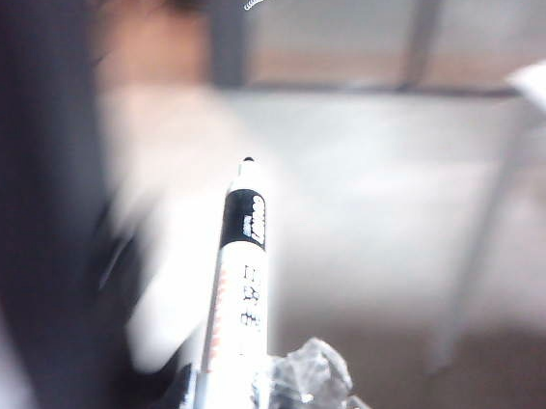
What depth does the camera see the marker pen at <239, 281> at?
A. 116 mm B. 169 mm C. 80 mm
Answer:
A
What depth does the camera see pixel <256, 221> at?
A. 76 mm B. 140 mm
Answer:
B
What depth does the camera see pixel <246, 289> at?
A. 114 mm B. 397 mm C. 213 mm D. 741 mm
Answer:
A
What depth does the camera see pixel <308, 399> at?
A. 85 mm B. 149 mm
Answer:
A
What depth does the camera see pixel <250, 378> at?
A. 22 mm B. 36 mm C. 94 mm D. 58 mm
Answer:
C
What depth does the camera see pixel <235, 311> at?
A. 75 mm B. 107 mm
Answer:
B
